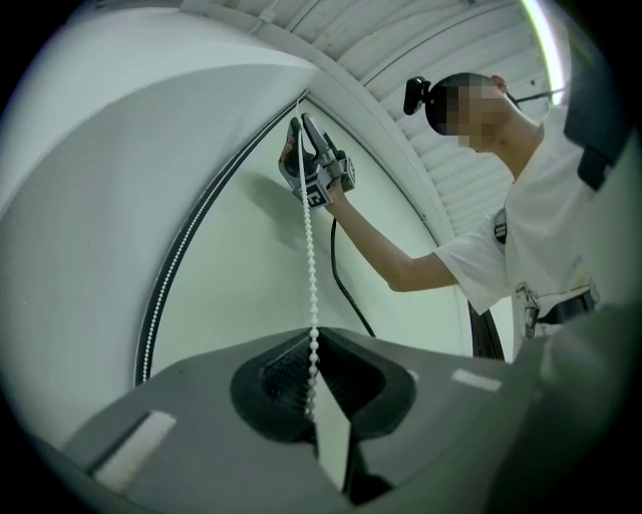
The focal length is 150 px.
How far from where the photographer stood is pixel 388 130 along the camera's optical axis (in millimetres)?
914

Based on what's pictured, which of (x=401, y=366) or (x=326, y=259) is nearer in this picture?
(x=401, y=366)

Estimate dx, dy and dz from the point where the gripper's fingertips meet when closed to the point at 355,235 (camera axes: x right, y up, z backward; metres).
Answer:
(0.079, 0.103, -0.232)

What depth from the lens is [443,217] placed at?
1.723 m

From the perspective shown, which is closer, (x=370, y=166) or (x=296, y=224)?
(x=296, y=224)

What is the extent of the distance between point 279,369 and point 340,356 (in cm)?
3.5

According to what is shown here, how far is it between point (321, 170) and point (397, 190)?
124.9 cm

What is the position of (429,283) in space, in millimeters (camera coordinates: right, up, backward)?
(256, -62, -298)

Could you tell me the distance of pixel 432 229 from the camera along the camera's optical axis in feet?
5.618

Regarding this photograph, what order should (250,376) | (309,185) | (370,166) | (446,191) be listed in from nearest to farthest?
(250,376)
(309,185)
(370,166)
(446,191)

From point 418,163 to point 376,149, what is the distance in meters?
0.585

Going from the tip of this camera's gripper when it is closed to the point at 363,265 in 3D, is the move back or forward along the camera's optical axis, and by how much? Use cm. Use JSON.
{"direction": "forward", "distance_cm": 33.2}

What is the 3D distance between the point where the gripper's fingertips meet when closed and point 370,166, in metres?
1.114

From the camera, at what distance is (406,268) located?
12.41 inches

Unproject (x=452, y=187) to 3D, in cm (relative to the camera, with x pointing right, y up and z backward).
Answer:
(163.3, 84.3, -137.5)

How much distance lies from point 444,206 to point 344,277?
2.200m

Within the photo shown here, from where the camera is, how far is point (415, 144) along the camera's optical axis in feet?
3.548

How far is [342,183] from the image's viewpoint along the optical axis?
1.103ft

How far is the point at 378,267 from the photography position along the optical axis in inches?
13.46

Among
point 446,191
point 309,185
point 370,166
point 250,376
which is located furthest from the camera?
point 446,191

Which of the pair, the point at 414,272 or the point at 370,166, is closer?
the point at 414,272

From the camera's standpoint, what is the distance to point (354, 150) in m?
0.834

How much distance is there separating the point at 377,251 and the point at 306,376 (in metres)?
0.299

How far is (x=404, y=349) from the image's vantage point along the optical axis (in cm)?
6.4

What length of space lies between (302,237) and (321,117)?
88.0 cm

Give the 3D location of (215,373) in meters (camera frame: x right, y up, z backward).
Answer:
(-0.040, -0.046, -0.043)

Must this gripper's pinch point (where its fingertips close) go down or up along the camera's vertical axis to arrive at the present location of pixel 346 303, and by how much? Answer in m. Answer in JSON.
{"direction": "down", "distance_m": 0.059}
